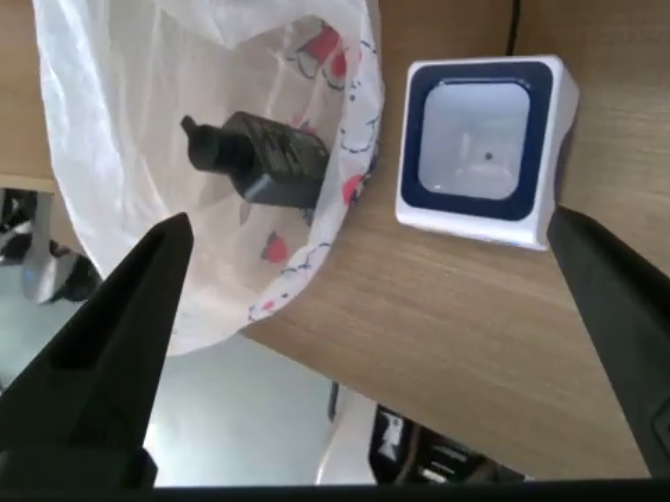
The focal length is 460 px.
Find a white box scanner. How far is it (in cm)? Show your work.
Position in the image: (490, 106)
Edge pixels: (468, 236), (497, 59)
Apparent span = sqrt((497 - 468)**2 + (236 - 59)**2) = 179 px
Physical span ~ 10.4 cm
Depth = focal length * physical span / apparent span = 460 * 10.4 / 179 = 26.7 cm
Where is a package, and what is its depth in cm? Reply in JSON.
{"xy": [148, 62], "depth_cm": 38.7}
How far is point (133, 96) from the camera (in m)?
0.389
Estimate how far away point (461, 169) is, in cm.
27.2
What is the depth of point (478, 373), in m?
0.320
